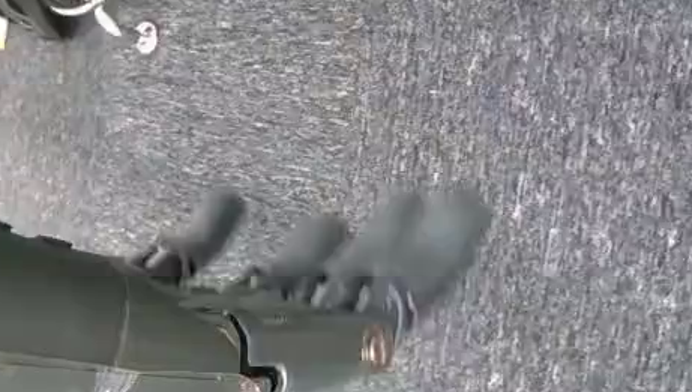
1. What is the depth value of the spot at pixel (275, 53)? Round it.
approx. 82 centimetres
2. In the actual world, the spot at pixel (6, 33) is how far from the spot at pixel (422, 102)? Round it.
approx. 95 centimetres
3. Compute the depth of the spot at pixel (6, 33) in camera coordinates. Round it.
approx. 124 centimetres
